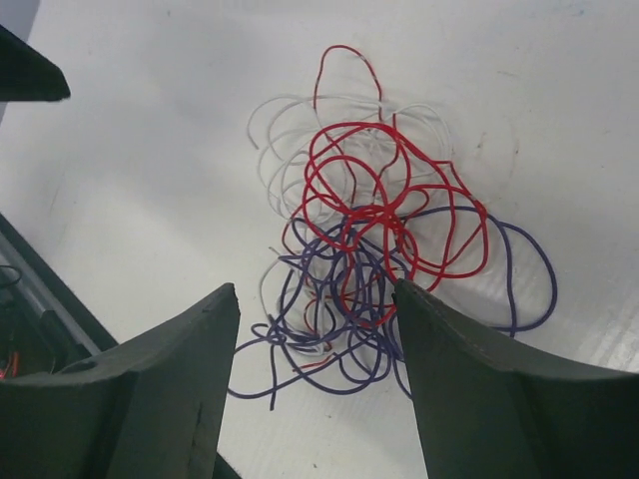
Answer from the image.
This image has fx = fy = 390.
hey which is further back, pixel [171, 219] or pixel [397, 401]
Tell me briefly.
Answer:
Pixel [171, 219] sits farther back.
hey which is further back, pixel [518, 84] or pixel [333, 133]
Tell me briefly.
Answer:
Pixel [333, 133] sits farther back.
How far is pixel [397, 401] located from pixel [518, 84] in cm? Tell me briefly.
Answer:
About 16.4 centimeters, straight-line.
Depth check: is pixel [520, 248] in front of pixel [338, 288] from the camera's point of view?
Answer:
yes
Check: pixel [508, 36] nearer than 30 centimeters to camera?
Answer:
yes
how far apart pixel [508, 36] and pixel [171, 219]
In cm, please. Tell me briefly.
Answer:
Roughly 24.9 centimeters in a straight line.
